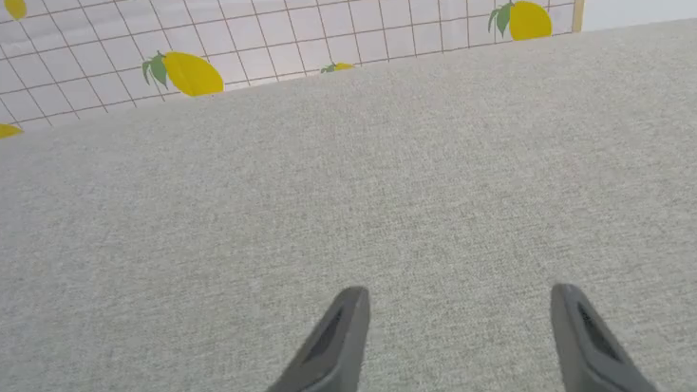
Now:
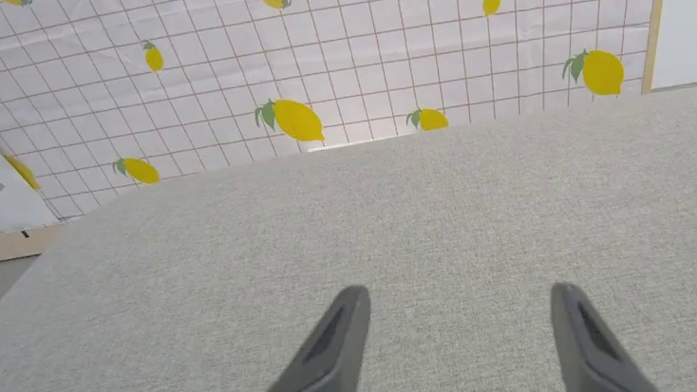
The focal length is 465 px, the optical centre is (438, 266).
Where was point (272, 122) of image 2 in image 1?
[163, 79]
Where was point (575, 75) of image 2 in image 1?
[502, 28]
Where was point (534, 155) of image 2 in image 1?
[435, 94]
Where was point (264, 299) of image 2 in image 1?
[75, 275]
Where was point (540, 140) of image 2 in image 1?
[444, 77]
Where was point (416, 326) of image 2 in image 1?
[265, 302]
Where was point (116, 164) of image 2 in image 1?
out of view
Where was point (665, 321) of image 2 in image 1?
[575, 280]
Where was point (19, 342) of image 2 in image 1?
out of view
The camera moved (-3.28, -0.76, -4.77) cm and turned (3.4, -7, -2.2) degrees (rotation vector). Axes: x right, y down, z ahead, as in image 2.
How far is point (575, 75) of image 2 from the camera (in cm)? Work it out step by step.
Same point in image 1: (502, 28)
Lens distortion: small
With the camera's turn undone = (502, 28) rotated by (-3.4, 7, 2.2) degrees = (567, 60)
Disparity in y = 60 − 75 = -15 px
Pixels from centre = 60 − 266 = -206 px
Depth = (focal length × move down − pixels from centre × move ahead) ÷ disparity = (465 × (-0.76) − (-206) × (-4.77)) ÷ (-15) = (-353.4 − 982.62) ÷ (-15) = -1336.02 ÷ (-15) = 89.1 cm
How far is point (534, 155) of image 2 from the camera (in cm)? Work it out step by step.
Same point in image 1: (435, 94)
Lens distortion: small
With the camera's turn undone = (435, 94) rotated by (-3.4, 7, 2.2) degrees = (498, 125)
Disparity in x = 498 − 534 = -36 px
Pixels from centre = 498 − 438 = 60 px
Depth = (focal length × move right − pixels from centre × move ahead) ÷ disparity = (465 × (-3.28) − 60 × (-4.77)) ÷ (-36) = (-1525.2 − (-286.2)) ÷ (-36) = -1239 ÷ (-36) = 34.4 cm
